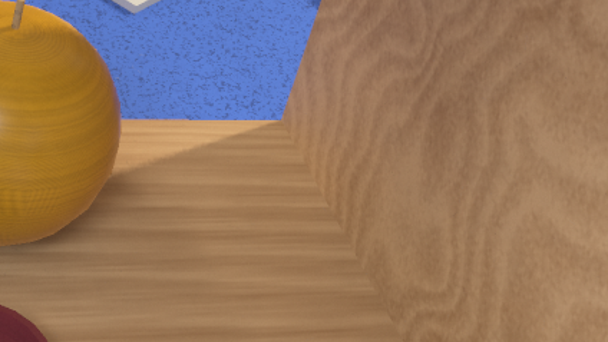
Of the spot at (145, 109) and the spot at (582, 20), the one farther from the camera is the spot at (145, 109).
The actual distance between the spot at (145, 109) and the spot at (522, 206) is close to 20 centimetres.
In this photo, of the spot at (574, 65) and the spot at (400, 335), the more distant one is the spot at (400, 335).
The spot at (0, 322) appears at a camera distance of 50 centimetres.
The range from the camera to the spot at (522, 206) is 49 centimetres.
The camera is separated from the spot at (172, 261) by 55 centimetres.
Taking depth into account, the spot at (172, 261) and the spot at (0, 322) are 8 centimetres apart.
